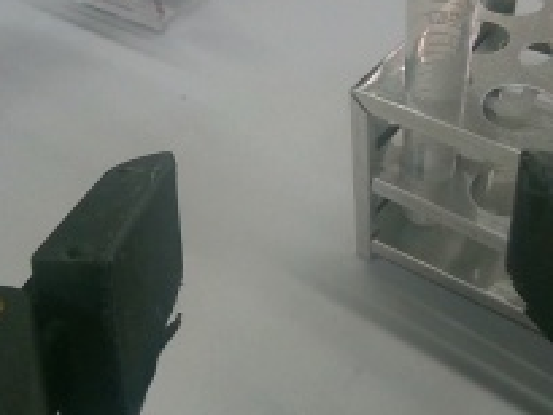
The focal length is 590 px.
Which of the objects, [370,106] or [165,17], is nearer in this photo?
[370,106]

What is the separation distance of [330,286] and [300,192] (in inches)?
1.83

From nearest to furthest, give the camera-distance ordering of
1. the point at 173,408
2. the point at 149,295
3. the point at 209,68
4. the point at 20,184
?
the point at 149,295 → the point at 173,408 → the point at 20,184 → the point at 209,68

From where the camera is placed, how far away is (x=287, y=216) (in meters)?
0.224

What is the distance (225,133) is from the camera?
26.1 centimetres

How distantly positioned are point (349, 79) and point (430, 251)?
0.117 m

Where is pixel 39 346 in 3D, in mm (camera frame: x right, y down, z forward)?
(-26, 15, 66)

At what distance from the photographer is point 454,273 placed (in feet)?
0.605

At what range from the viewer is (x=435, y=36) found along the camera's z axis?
0.445ft

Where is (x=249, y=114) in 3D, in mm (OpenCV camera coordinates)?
(-12, -43, 269)

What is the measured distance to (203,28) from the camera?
1.062 ft

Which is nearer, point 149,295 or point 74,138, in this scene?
point 149,295

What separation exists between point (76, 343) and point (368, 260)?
14.5cm

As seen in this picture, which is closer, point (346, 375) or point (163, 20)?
point (346, 375)

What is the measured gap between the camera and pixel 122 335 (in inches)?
2.93

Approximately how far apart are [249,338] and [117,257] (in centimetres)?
12.4

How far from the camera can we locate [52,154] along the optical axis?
26.4 cm

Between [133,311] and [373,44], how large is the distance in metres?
0.249

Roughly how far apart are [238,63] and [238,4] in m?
0.060

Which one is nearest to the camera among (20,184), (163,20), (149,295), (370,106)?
(149,295)

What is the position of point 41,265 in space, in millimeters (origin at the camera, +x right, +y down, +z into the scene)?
(-28, 7, 71)

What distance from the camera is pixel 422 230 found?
0.196 meters

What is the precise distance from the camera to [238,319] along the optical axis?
197 mm
